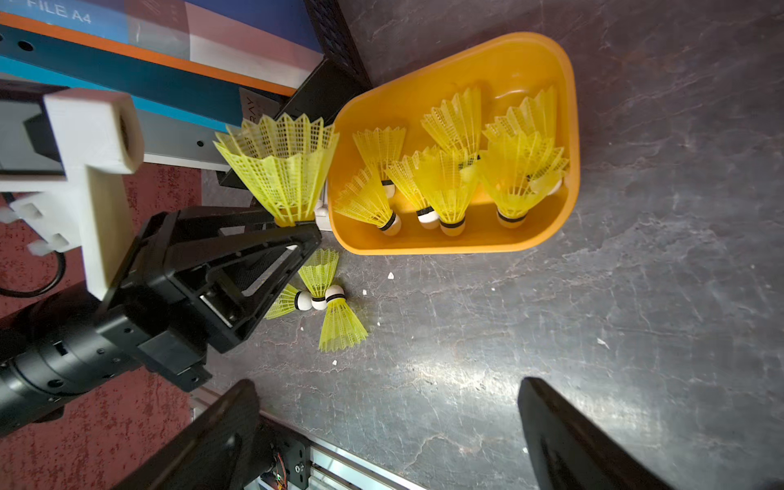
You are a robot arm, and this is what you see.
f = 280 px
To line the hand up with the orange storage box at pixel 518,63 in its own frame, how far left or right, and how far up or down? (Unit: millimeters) It's 112 mm to the right and 109 mm up.
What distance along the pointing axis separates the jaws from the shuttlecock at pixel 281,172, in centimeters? About 8.2 cm.
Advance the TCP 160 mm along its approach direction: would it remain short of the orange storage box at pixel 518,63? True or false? true
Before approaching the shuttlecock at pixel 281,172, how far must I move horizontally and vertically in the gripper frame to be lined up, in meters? The in-plane displacement from the gripper axis to the shuttlecock at pixel 281,172 amounts to 0.057 m to the left and 0.053 m up.
